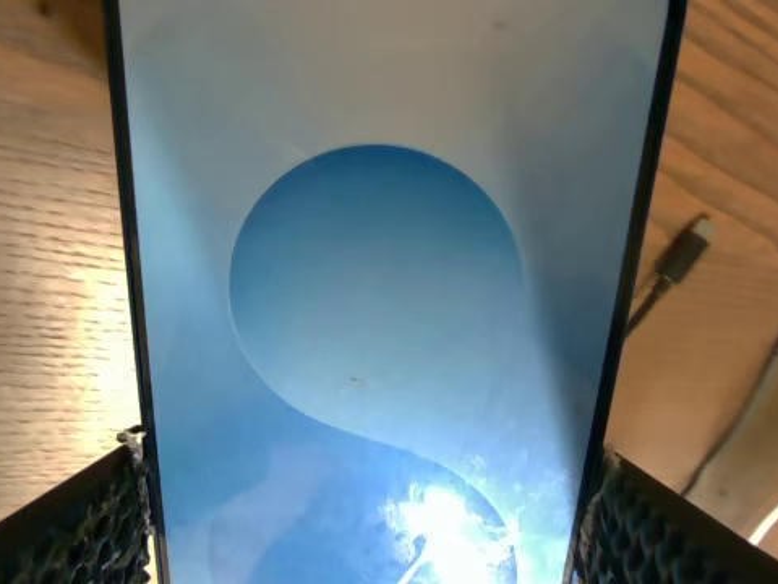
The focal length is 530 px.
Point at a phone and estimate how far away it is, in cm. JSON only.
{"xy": [389, 151], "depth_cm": 7.0}
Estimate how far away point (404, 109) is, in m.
0.068
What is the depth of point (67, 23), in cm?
11.3
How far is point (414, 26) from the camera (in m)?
0.065
